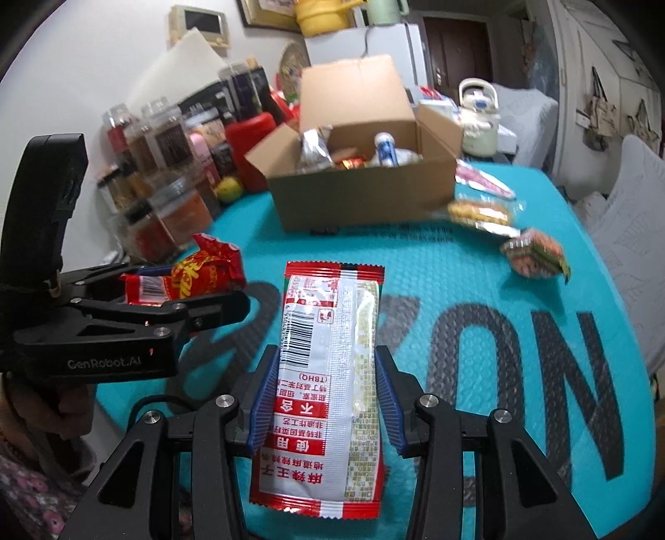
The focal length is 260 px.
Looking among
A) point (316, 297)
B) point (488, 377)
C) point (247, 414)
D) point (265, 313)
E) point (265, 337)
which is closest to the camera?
point (247, 414)

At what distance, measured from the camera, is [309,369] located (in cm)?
11.0

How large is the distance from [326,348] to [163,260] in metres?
0.401

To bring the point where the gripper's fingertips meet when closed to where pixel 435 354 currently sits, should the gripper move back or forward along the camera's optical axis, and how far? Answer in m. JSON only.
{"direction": "forward", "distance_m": 0.052}

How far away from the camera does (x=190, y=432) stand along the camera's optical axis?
0.213 feet

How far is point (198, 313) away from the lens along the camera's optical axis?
113 mm

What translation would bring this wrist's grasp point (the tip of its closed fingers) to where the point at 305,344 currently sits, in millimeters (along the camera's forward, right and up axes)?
(-12, -11, 8)

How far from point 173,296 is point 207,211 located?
28.2 centimetres

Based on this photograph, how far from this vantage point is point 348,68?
0.444 metres

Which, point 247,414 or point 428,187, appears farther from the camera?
point 428,187

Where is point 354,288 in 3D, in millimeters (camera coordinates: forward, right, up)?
(135, 15, -3)

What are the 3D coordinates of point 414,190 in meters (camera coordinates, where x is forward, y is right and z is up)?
(0.271, 0.101, 0.108)

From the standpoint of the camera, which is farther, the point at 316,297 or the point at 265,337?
the point at 265,337

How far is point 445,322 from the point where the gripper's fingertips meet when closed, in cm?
12.0

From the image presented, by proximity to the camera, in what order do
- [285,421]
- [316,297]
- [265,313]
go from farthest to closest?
1. [265,313]
2. [316,297]
3. [285,421]

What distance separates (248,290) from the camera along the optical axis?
27.5cm

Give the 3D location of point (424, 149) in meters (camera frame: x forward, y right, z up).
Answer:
(0.388, 0.173, 0.238)

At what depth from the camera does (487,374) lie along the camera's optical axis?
0.157 m

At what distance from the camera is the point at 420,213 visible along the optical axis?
0.972 feet

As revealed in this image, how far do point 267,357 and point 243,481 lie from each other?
11.5cm

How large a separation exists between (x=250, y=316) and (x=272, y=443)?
0.166m

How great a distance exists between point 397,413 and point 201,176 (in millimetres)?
463

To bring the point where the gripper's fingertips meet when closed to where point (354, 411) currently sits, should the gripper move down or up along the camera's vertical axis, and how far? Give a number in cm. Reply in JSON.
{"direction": "down", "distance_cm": 1.8}

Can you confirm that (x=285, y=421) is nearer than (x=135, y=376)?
No

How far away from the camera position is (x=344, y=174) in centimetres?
26.6

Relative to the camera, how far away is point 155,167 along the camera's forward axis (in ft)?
1.104

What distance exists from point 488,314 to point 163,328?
233mm
